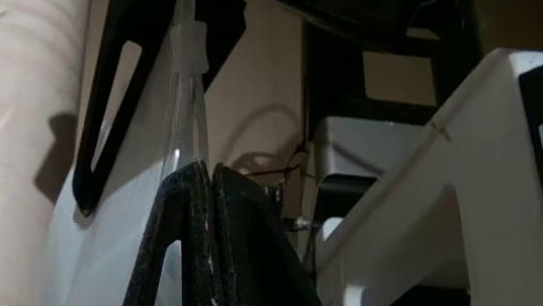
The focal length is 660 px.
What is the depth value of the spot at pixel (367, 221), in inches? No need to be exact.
Somewhere near 16 in.

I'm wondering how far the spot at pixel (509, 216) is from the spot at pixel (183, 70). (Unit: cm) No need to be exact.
15 cm

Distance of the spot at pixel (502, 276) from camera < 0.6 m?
Yes

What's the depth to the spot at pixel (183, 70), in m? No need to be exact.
Somewhere near 0.15 m.

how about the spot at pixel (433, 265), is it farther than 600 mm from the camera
No

